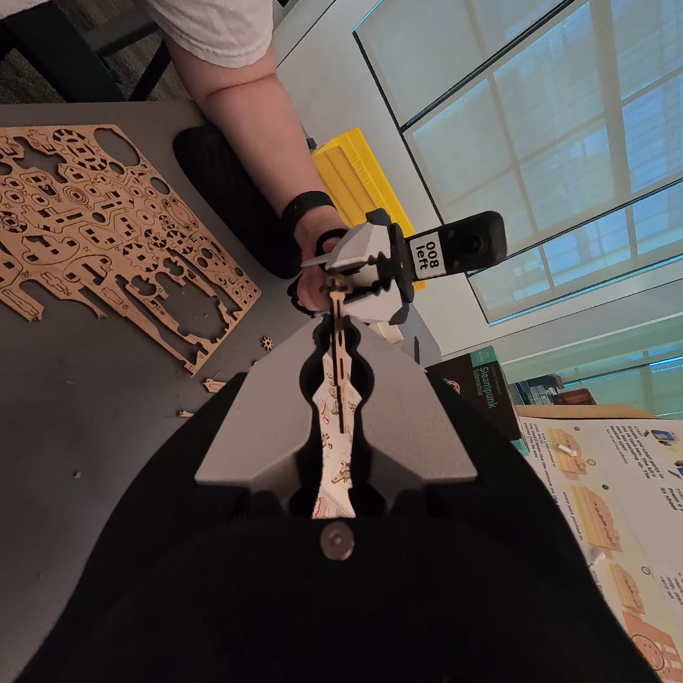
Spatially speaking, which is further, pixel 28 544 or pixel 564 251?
pixel 564 251

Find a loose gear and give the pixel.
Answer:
[266,343]

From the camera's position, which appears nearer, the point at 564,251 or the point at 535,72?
the point at 535,72

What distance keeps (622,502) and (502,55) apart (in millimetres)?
2900

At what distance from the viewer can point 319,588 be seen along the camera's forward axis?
4.5 centimetres

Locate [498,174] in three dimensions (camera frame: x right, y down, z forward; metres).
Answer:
(1.364, -1.448, 2.489)

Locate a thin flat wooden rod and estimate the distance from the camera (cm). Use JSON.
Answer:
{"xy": [339, 373], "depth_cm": 14.3}

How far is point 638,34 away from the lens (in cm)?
187.4

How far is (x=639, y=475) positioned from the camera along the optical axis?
0.37 meters

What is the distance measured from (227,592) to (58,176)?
0.27 meters

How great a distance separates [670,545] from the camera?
312 millimetres

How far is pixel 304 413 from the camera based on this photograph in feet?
0.26

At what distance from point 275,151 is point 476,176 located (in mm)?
2830

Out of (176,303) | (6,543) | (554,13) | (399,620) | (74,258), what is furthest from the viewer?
(554,13)

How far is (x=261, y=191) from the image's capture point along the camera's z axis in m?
0.34

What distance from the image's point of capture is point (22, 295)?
0.15 metres

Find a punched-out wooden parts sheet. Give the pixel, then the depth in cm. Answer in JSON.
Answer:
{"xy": [92, 240], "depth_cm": 19.3}

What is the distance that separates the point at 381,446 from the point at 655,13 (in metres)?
3.36

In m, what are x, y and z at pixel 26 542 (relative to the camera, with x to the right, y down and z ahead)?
(-0.143, 0.091, 0.130)

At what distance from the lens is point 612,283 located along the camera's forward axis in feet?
9.34

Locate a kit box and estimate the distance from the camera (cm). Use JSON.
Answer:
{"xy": [476, 391], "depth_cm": 45.2}
